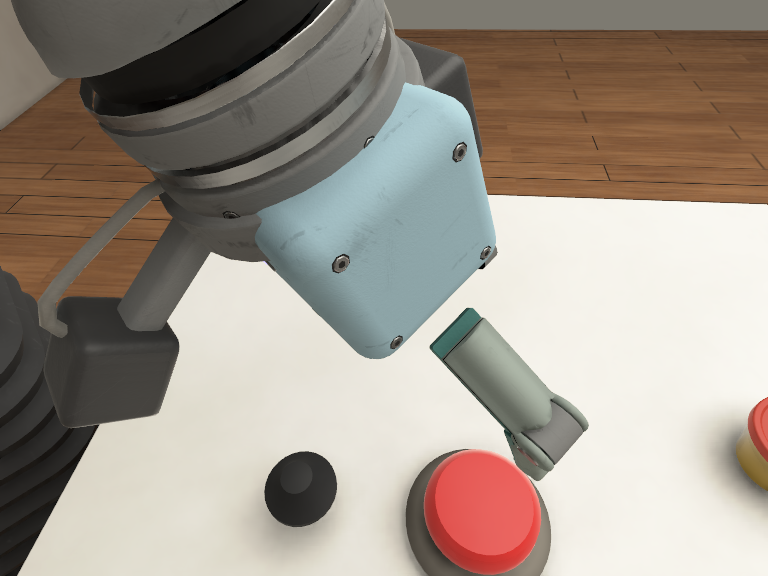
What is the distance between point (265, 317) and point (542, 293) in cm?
32.5

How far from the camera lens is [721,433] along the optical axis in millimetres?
426

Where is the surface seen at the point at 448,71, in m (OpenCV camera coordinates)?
(0.017, -0.055, 0.119)

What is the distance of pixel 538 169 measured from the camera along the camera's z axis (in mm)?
2304

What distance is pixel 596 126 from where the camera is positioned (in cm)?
256.7

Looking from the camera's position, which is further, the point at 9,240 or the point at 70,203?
the point at 70,203

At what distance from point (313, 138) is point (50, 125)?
3.453 meters

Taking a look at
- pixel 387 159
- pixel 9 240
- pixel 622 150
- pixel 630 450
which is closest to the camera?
pixel 387 159

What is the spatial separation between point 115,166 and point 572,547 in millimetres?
2724

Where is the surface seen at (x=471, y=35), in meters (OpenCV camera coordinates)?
(0.666, -1.922, 3.528)

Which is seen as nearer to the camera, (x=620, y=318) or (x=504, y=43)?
(x=620, y=318)

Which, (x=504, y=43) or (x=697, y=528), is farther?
(x=504, y=43)

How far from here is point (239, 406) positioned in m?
0.459

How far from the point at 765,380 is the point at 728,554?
18.9cm

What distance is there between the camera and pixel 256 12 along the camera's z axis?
71 millimetres

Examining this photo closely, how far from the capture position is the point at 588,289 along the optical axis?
0.549m

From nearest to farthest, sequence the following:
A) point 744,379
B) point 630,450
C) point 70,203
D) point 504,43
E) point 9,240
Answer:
point 630,450, point 744,379, point 9,240, point 70,203, point 504,43

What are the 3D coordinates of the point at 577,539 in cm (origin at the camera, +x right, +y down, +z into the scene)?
(15.5, 20.1, 37.0)

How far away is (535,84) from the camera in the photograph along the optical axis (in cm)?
293.8

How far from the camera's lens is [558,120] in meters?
2.624

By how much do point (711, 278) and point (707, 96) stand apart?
2918 millimetres

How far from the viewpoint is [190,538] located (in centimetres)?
37.9

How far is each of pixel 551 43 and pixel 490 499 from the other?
3.778 m
